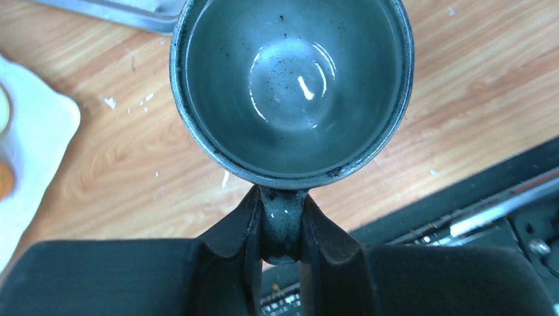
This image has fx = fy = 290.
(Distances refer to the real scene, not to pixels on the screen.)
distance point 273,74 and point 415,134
7.4 inches
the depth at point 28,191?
11.5 inches
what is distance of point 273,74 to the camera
5.3 inches
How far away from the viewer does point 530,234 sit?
10.5 inches
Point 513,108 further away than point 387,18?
Yes
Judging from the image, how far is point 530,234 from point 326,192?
7.8 inches
